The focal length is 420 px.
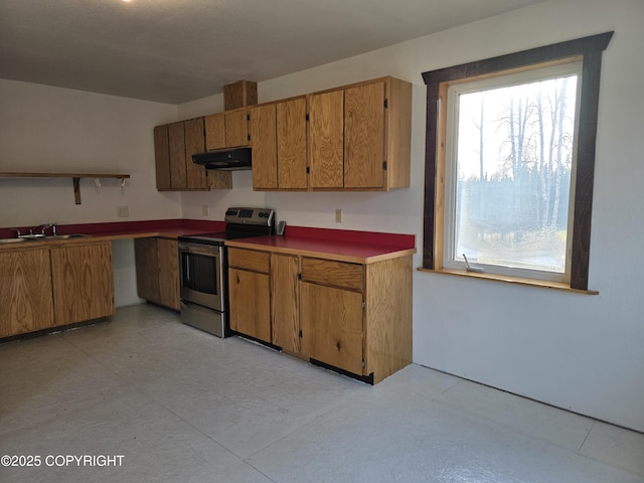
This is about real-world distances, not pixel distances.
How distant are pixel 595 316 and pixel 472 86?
160 cm

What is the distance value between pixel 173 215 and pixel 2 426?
10.5 ft

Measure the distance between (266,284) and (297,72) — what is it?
190cm

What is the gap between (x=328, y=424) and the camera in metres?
2.38

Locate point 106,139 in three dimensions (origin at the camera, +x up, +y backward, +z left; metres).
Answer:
(1.12, -4.61, 2.37)

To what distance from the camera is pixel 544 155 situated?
8.24 feet

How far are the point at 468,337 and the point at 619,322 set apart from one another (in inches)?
34.9

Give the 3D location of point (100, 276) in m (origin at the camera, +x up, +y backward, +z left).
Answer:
(-0.34, -4.08, 2.15)

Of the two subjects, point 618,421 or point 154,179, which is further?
point 154,179

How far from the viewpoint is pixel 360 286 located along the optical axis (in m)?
2.74

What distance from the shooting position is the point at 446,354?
118 inches

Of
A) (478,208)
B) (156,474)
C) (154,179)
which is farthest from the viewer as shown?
(154,179)

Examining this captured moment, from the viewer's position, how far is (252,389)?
2795 mm

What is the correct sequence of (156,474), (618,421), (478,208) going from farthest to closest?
(478,208) > (618,421) > (156,474)

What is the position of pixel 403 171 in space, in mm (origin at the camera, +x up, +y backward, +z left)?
(496, -2980, -574)

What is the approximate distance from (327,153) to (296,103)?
20.6 inches

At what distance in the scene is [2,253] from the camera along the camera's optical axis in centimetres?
349

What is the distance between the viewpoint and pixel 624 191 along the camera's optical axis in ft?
7.27

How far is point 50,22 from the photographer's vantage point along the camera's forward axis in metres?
2.61

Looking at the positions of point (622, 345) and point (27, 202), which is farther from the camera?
point (27, 202)

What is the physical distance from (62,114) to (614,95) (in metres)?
4.69

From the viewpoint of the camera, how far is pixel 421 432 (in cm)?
229
